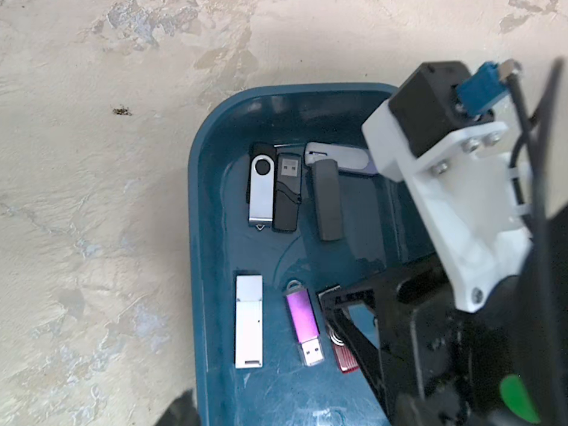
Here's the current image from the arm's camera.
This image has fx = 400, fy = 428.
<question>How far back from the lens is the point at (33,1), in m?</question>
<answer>~0.301 metres</answer>
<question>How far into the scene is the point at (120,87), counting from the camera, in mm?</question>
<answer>~298 millimetres</answer>
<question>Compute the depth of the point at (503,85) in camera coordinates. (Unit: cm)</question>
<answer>~15.0 centimetres</answer>
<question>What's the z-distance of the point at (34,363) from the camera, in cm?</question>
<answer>~26.8 centimetres</answer>
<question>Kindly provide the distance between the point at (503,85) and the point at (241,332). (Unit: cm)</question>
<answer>~20.6 centimetres</answer>
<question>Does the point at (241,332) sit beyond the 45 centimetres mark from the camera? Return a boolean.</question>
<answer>False</answer>
